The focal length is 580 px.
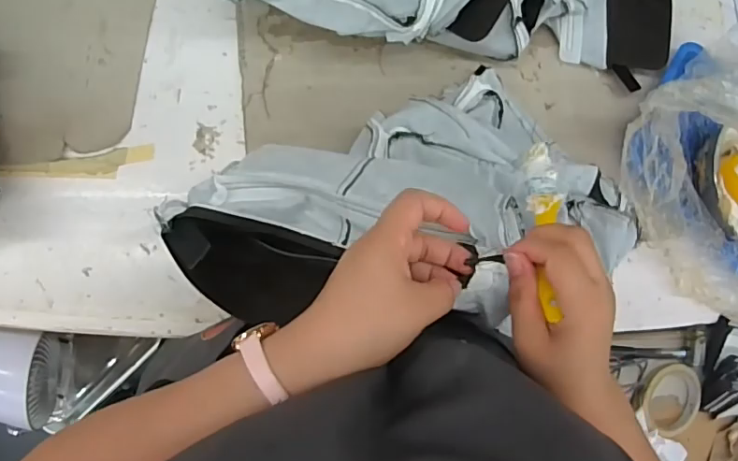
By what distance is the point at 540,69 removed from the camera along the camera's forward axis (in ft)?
2.161

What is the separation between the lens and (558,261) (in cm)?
33.0

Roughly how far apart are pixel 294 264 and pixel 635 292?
0.437 metres

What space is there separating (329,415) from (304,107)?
0.428m

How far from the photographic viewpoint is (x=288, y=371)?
0.957ft

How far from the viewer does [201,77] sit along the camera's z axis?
2.019 feet

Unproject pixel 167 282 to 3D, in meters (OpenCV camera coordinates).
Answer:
(-0.212, 0.055, 0.582)

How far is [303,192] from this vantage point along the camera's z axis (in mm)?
447

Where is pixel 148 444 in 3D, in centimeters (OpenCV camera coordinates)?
(-11.8, 11.6, 28.0)

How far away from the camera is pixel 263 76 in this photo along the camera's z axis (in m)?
0.618

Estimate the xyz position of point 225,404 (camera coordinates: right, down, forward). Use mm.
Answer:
(-76, 93, 293)

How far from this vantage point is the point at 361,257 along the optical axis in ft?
1.040

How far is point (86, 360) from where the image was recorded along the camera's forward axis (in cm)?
85.4

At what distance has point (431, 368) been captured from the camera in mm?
315

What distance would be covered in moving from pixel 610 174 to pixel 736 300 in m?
0.264
